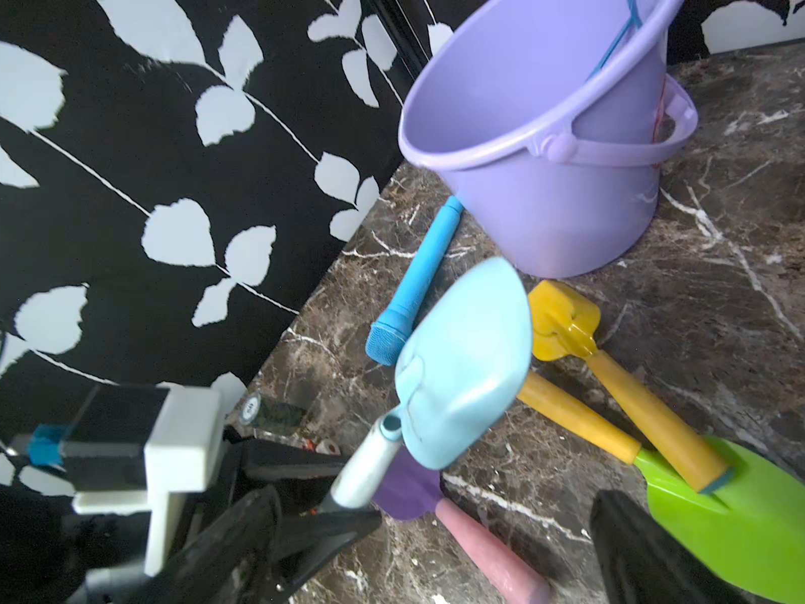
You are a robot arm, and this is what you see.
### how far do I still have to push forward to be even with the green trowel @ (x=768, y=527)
5.9 centimetres

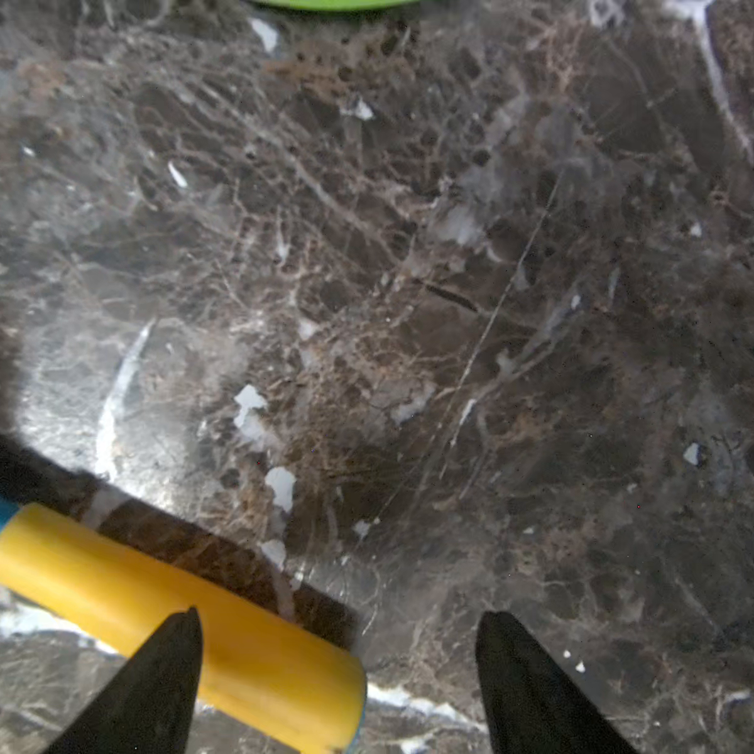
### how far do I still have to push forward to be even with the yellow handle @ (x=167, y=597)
1.1 centimetres

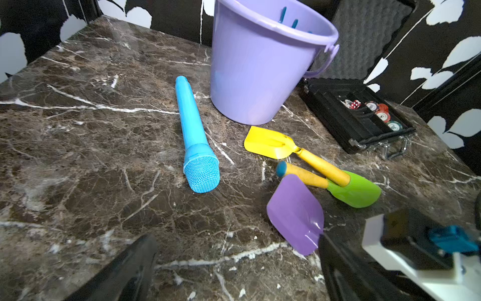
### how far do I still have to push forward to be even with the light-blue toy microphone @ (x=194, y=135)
16.3 centimetres

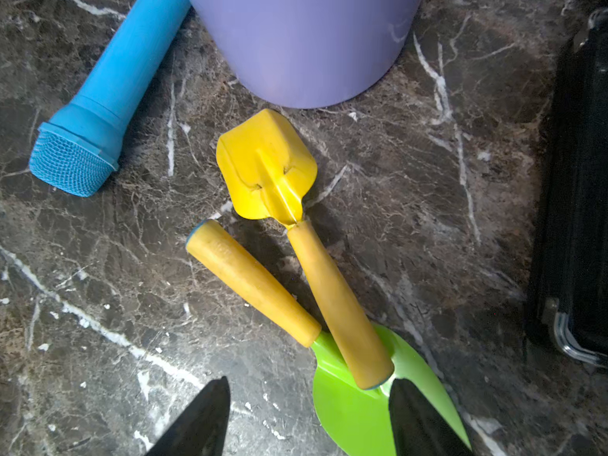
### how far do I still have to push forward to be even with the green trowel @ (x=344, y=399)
4.5 centimetres

